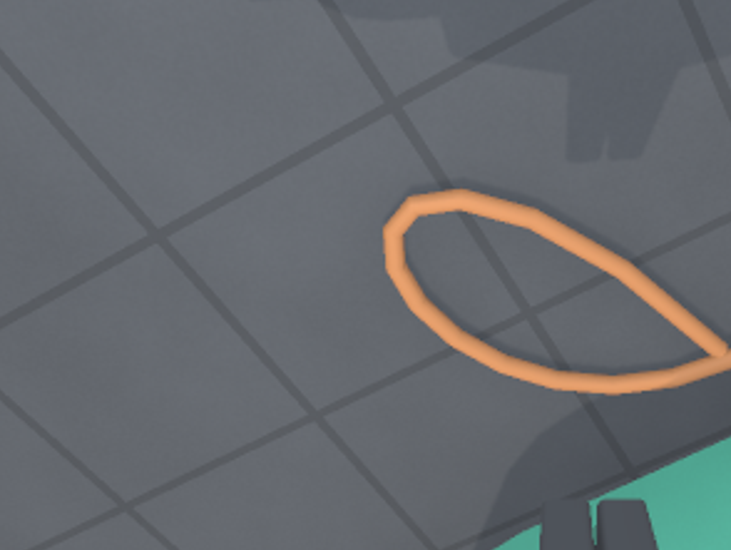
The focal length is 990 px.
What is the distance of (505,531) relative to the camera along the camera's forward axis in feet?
0.659

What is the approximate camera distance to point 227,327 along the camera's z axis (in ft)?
0.576

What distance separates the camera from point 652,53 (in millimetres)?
145

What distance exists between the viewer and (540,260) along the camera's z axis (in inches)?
6.51

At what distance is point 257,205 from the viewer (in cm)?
16.2

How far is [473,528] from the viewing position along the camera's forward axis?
20.1cm

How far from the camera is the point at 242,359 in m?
0.179

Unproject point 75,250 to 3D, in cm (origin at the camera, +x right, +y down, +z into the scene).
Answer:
(-4.6, -0.4, 16.9)

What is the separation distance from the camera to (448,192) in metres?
0.157

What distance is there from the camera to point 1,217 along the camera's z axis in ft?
0.544
